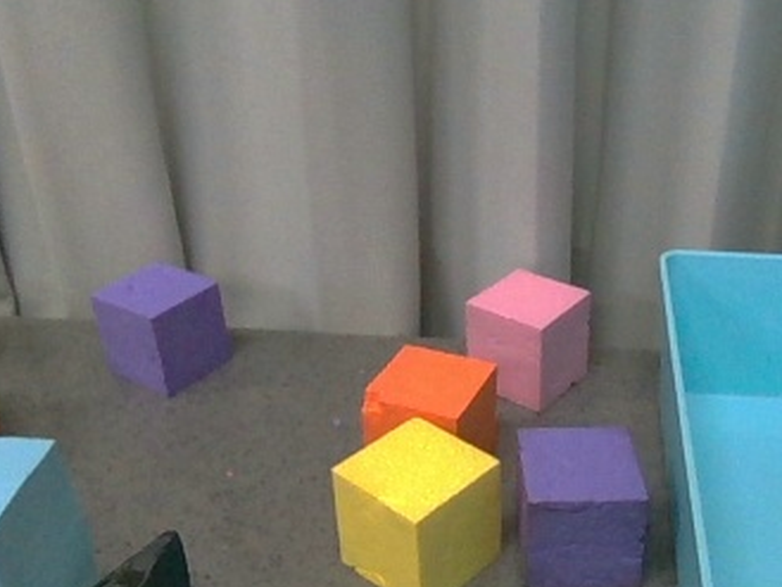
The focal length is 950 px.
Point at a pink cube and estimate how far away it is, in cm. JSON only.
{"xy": [531, 322], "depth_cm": 59.6}
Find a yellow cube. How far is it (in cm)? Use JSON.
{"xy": [419, 495], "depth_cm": 44.6}
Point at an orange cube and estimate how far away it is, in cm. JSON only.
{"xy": [429, 383], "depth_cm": 52.6}
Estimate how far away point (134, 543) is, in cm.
51.2
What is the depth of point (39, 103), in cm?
61.7
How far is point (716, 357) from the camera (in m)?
0.626
